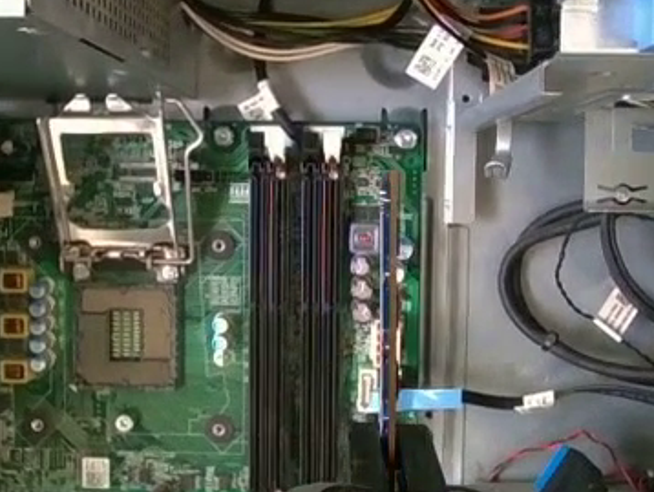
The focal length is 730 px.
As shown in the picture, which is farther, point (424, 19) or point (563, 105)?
point (424, 19)

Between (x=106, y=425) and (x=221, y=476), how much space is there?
0.169ft

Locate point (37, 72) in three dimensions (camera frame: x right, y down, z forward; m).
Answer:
(-0.087, -0.052, 0.216)

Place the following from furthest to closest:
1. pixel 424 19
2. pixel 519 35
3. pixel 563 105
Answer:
1. pixel 424 19
2. pixel 519 35
3. pixel 563 105

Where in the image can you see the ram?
[390, 300]

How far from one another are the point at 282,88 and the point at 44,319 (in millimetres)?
133

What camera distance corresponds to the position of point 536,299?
0.301 m

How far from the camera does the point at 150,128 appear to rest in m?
0.263

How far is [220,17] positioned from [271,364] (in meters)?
0.135

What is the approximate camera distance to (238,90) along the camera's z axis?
0.960 feet

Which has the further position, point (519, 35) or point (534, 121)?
point (534, 121)

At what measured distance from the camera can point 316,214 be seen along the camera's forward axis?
0.281 m

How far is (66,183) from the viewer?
278mm

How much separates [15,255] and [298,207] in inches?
4.61

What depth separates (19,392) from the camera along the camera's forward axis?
0.298 meters

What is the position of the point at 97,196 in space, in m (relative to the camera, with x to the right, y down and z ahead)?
(-0.092, -0.020, 0.289)

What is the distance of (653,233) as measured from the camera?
0.292 metres

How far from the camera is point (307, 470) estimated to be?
0.291m
